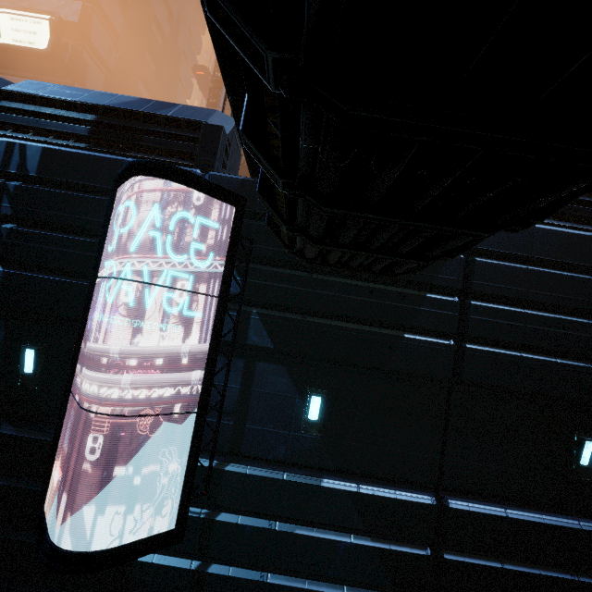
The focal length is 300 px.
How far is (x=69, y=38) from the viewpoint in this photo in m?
20.8

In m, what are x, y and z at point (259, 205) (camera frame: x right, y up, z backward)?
(-0.79, 1.96, -6.42)

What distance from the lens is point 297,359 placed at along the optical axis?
632 cm

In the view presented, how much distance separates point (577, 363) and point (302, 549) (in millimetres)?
6797

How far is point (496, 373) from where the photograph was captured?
6.13 metres

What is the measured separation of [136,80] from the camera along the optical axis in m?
26.3

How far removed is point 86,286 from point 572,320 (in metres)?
10.3

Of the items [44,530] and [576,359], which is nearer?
[44,530]

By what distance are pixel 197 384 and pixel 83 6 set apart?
27.9 metres

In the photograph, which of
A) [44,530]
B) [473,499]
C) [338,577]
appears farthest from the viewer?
[473,499]

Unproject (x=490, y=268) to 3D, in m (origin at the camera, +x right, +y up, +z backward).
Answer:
(4.17, 0.58, -6.34)

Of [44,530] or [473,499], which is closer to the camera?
[44,530]

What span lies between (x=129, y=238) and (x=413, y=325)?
6362 millimetres

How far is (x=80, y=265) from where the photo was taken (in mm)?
6254

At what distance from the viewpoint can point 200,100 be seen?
48438mm

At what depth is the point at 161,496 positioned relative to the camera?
5.85 metres

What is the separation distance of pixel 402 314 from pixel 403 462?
3.09 metres

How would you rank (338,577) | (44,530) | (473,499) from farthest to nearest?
(473,499), (338,577), (44,530)

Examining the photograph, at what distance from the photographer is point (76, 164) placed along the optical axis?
21.2ft

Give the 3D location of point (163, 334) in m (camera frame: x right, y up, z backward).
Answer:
(-2.84, -0.82, -6.34)

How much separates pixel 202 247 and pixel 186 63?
41300mm

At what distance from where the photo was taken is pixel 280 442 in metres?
6.16
